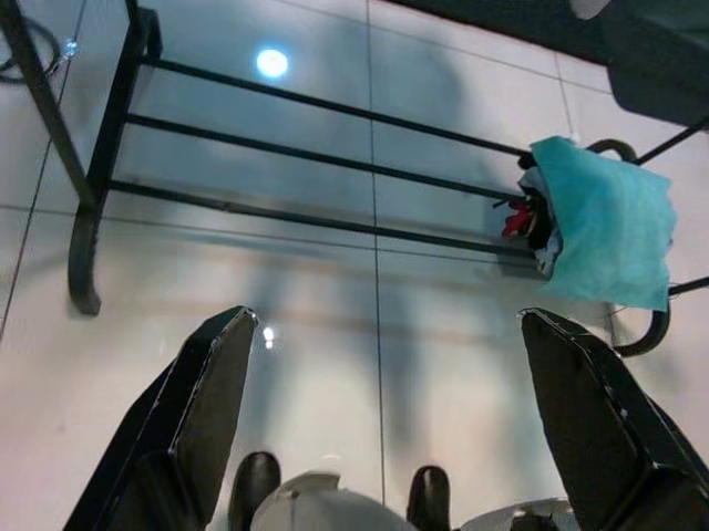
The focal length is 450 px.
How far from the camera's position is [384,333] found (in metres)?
0.76

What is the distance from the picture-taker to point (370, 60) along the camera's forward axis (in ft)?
2.90

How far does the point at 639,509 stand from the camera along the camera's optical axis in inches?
2.74

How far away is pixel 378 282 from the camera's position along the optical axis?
2.562ft

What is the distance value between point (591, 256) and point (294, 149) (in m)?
0.54

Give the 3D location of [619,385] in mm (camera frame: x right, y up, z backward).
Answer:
(46, -22, -78)

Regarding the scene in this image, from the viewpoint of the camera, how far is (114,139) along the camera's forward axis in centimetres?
58.5

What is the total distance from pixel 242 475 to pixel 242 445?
40mm

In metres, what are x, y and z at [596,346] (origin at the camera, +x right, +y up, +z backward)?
(0.047, -0.017, -0.088)

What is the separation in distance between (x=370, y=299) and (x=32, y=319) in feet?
1.61

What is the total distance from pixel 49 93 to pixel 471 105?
77.7 centimetres

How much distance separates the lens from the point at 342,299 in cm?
75.2

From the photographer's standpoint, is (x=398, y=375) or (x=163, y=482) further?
(x=398, y=375)

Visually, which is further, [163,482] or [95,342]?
[95,342]

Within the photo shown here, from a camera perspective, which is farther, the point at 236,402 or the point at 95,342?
the point at 95,342

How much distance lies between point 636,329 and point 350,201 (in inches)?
26.53

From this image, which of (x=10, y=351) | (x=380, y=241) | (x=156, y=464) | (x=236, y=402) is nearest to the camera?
(x=156, y=464)

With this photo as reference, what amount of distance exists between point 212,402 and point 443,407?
73.3 centimetres

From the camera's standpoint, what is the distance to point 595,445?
0.258 ft

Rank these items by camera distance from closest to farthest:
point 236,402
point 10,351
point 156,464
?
1. point 156,464
2. point 236,402
3. point 10,351

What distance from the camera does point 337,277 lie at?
2.490ft

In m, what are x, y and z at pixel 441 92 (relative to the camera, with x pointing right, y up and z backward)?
(0.171, 0.353, -0.917)

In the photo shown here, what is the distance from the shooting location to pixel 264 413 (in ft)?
2.17
